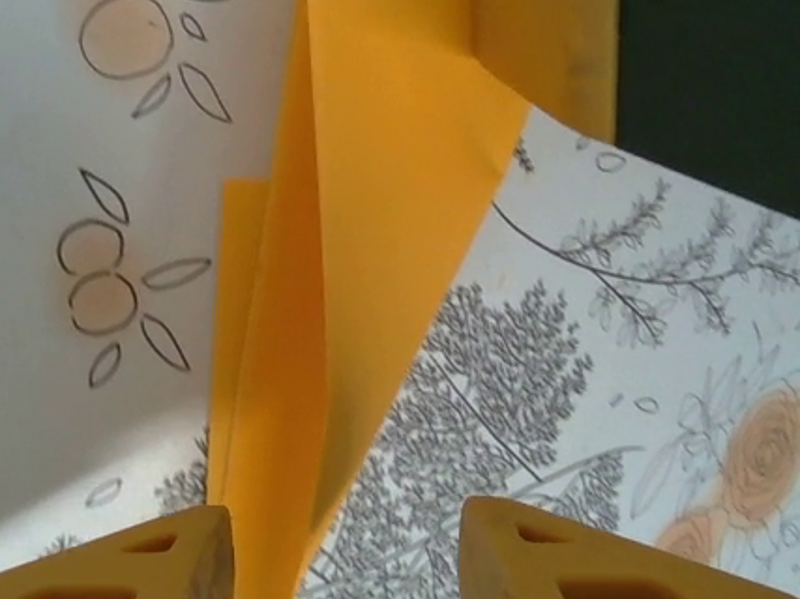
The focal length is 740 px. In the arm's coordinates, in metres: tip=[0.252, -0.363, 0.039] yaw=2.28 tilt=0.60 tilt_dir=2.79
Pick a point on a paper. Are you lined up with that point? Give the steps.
Paper: pixel (662, 364)
Spot straight below the gripper: (257, 459)
Gap right in the picture ≈ 0.104 m
Gap up in the picture ≈ -0.003 m
Picture right, in the arm's axes = (cos(yaw), sin(yaw)) = (cos(2.28), sin(2.28)) = (-0.651, 0.759)
Picture up, in the arm's axes = (-sin(yaw), cos(yaw)) = (-0.759, -0.651)
Move = gap right × picture right + gap up × picture up = 0.104 × (-0.651, 0.759) + (-0.003) × (-0.759, -0.651) = (-0.065, 0.081) m
Target = tip + move = (0.252, -0.363) + (-0.065, 0.081) = (0.187, -0.282) m
Length of the move = √((-0.065)² + 0.081²) = 0.104 m
Lined up (within 0.02 m)? 0.104 ≥ 0.02, so no
